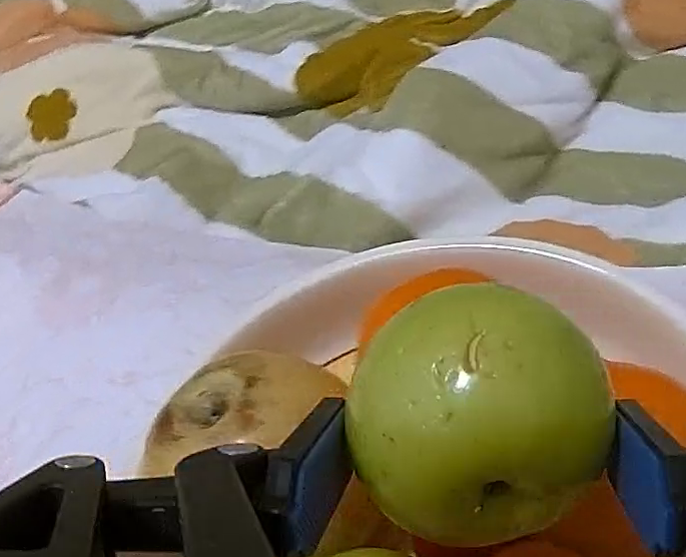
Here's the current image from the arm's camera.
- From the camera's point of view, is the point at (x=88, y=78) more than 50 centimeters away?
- yes
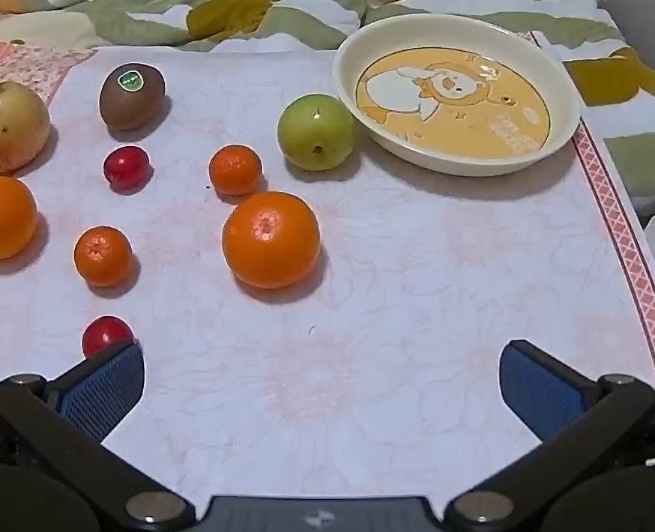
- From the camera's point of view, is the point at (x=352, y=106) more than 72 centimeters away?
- no
